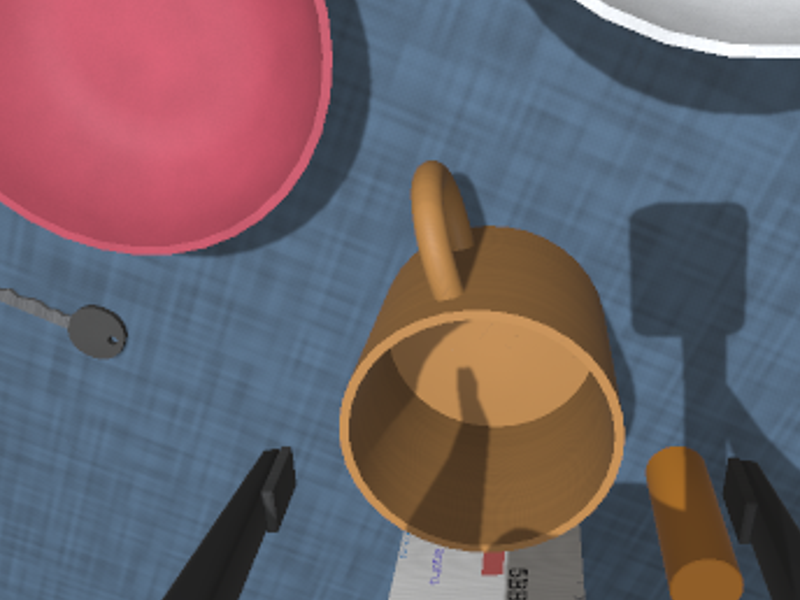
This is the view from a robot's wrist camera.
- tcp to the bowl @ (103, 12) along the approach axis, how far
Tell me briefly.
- 0.161 meters along the approach axis.
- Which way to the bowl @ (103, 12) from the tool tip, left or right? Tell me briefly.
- Left, as far as I can tell.
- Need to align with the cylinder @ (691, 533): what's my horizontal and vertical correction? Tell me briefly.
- About 0.066 meters to the right and 0.102 meters down.
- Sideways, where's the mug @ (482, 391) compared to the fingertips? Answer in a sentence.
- I'd say 0.012 meters to the left.
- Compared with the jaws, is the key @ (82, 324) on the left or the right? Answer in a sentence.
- Pretty sure it's left.
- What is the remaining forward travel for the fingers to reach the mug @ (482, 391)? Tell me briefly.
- Roughly 0.153 meters ahead of the tips.
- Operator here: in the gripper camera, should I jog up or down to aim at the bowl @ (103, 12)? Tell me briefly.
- Up, in the image.
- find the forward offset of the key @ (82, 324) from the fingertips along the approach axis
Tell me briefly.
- Around 0.159 meters forward.
